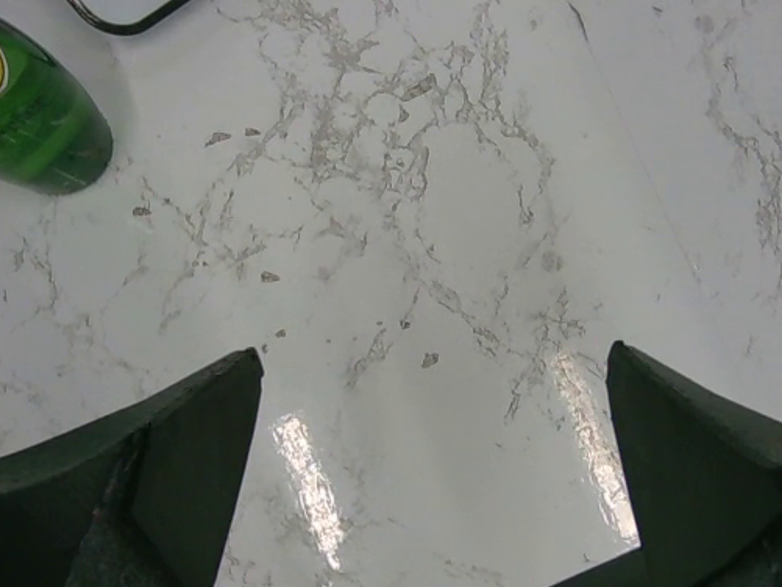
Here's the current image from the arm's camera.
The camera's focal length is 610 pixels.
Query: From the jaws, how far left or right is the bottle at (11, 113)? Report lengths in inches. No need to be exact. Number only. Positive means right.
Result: -8
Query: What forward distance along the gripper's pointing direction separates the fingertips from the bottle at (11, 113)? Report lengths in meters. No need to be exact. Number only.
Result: 0.15
